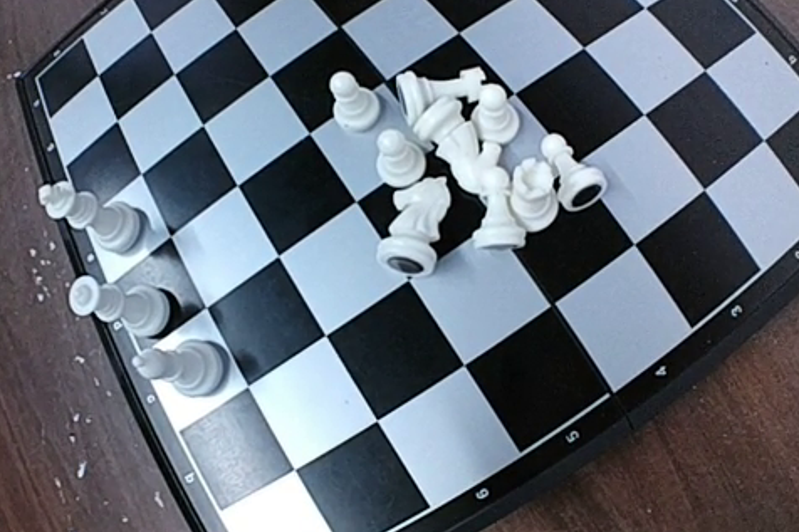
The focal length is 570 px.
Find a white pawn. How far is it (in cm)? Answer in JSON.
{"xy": [356, 108], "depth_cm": 18.5}
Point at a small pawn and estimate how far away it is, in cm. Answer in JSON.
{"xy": [584, 183], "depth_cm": 15.4}
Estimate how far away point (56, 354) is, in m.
0.231
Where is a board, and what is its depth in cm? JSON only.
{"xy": [390, 410], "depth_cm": 17.1}
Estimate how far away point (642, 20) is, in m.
0.170
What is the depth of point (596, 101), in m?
0.170
